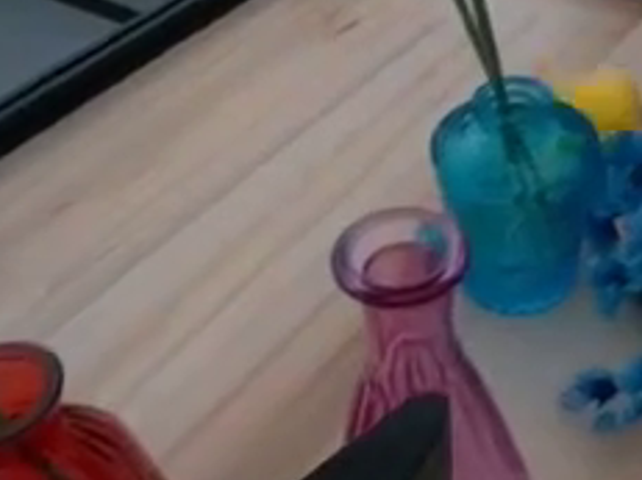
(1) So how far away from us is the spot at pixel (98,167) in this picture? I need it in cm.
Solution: 52.8 centimetres
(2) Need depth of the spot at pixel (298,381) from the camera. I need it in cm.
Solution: 39.1 centimetres
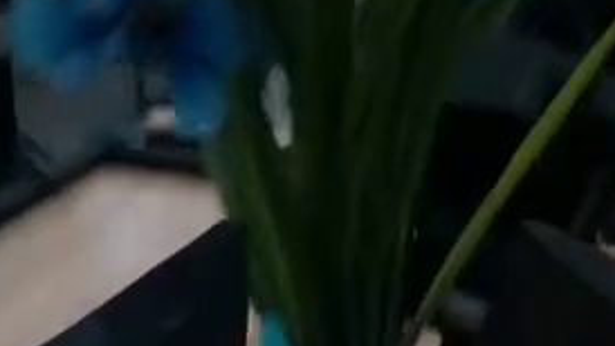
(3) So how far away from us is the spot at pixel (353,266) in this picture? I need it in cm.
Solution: 15.2 centimetres
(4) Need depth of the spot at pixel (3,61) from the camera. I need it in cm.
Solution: 242.3 centimetres
